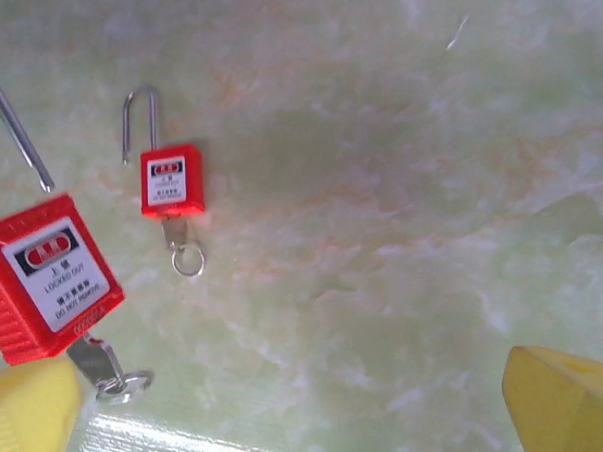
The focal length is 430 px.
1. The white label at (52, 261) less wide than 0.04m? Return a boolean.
True
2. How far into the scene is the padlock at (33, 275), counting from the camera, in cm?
Around 13.1cm
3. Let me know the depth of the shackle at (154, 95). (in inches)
Around 12.7in
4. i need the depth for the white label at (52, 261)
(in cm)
Around 13.9cm
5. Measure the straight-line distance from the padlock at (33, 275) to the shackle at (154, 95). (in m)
Around 0.219m
